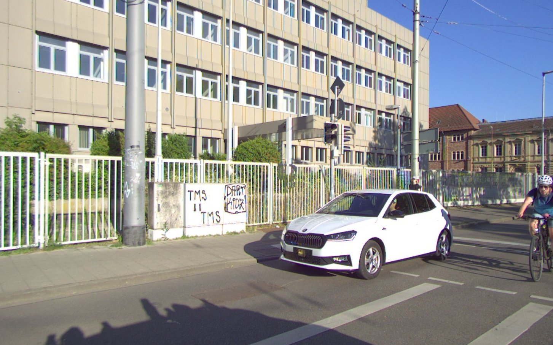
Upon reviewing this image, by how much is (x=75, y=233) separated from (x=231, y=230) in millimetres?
3954

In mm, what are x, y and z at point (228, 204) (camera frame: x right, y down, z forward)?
(-1318, 839, 10228)

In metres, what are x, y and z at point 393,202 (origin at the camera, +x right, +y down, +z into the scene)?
(2.10, 0.52, 6.94)

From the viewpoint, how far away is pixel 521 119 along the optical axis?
73.6 m

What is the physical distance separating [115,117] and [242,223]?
18.4 m

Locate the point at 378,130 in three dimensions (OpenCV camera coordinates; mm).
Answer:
(12655, -4997, 48063)

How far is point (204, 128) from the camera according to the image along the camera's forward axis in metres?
30.3

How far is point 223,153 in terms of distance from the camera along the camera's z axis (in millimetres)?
26487

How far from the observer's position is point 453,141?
7816 cm

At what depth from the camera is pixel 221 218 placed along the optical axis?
10166 mm

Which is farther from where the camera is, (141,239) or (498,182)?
(498,182)

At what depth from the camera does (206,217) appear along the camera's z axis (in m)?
9.82

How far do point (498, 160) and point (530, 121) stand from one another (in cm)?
850

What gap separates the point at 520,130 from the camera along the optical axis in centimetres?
6958

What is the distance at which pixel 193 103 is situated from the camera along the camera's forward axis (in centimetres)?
2966

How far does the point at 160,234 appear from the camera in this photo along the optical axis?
8.98 m

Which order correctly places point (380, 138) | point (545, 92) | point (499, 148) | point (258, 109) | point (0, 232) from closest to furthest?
1. point (0, 232)
2. point (545, 92)
3. point (258, 109)
4. point (380, 138)
5. point (499, 148)

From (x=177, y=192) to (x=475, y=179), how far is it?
19.0 meters

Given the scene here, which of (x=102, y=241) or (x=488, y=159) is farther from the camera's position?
(x=488, y=159)

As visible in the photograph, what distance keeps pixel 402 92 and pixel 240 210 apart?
4833cm

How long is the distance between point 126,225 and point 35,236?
1.78 metres

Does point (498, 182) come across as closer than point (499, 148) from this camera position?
Yes

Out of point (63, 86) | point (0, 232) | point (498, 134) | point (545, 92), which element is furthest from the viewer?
point (498, 134)
